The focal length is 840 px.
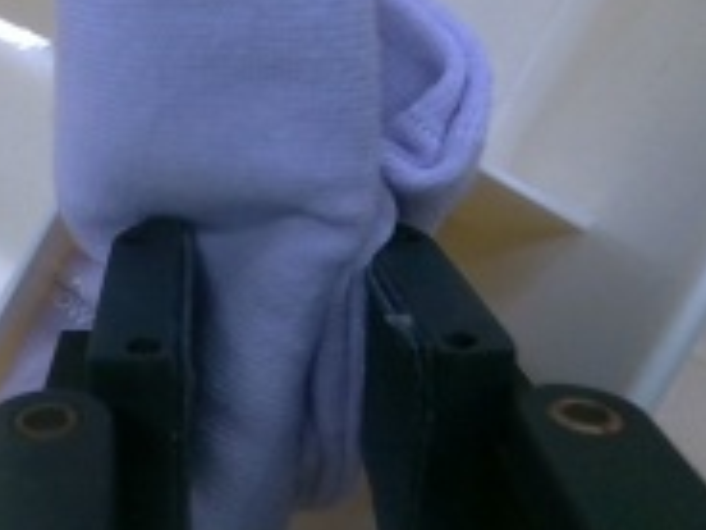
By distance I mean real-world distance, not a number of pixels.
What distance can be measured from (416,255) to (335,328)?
11 mm

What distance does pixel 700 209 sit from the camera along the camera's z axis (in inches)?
3.26

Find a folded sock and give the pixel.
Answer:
[224, 105]

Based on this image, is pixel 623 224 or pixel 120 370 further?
pixel 623 224

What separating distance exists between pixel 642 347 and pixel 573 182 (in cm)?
4.4

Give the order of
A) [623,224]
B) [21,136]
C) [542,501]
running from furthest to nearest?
1. [21,136]
2. [623,224]
3. [542,501]

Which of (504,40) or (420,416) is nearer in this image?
(420,416)

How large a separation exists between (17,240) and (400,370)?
91mm

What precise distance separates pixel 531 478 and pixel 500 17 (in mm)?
103

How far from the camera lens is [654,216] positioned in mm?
91

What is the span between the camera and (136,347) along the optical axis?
7.1 centimetres

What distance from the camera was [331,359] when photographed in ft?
0.300

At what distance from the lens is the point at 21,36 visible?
141 mm

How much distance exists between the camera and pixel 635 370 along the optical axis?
7.5 centimetres

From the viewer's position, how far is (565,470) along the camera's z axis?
0.214 feet

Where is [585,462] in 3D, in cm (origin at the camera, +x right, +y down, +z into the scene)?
(1.7, 1.4, 6.6)

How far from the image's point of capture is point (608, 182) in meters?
0.107

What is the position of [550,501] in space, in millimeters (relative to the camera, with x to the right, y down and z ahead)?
(14, 17, 65)
